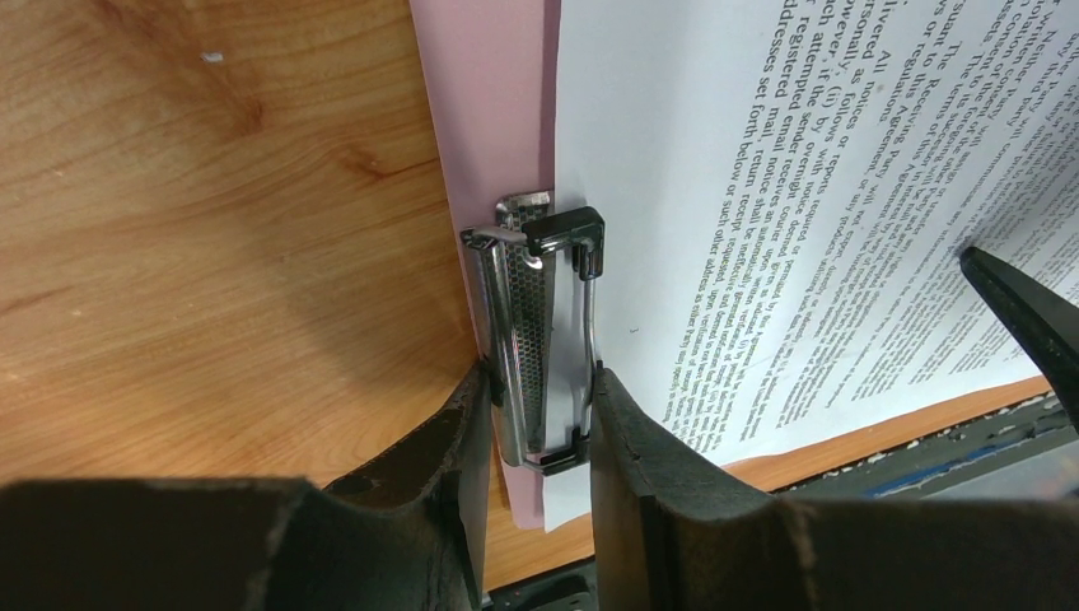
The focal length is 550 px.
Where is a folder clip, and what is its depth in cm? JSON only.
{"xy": [510, 247], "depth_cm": 11.1}
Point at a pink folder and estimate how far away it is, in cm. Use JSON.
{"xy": [489, 38], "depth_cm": 8.5}
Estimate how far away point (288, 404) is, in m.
0.14
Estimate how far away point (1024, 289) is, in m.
0.16
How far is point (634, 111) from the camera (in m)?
0.10
